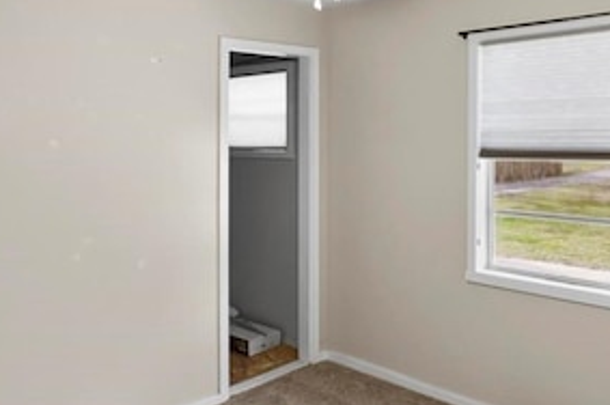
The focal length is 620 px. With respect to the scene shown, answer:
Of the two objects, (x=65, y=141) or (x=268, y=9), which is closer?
(x=65, y=141)

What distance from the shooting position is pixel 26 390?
307cm

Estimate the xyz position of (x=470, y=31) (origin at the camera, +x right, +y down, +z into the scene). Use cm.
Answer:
(88, -91, 312)

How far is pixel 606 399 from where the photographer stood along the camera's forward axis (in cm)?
275

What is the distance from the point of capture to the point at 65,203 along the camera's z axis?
10.2 feet

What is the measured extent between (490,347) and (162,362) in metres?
1.71

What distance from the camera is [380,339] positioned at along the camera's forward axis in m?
3.88

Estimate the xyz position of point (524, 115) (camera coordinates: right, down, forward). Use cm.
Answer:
(112, -44, 298)

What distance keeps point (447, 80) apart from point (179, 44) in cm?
144

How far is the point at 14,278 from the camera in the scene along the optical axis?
2.99 meters

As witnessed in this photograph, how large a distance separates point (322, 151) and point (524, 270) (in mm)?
1551

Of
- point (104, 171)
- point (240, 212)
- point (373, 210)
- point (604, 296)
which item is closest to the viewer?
point (604, 296)

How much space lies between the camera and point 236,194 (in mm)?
4810

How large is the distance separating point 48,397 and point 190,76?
5.43 ft

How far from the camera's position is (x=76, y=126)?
309cm

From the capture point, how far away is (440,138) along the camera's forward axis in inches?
133

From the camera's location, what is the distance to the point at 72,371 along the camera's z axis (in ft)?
10.5

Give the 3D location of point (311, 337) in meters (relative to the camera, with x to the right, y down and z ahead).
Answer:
(0.07, 0.86, 4.20)

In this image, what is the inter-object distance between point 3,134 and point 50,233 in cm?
49

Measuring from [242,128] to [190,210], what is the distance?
1.32 metres

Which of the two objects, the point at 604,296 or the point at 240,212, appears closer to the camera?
the point at 604,296

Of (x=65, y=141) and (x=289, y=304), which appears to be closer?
(x=65, y=141)

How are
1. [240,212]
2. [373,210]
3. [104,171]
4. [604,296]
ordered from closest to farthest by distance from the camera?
[604,296], [104,171], [373,210], [240,212]
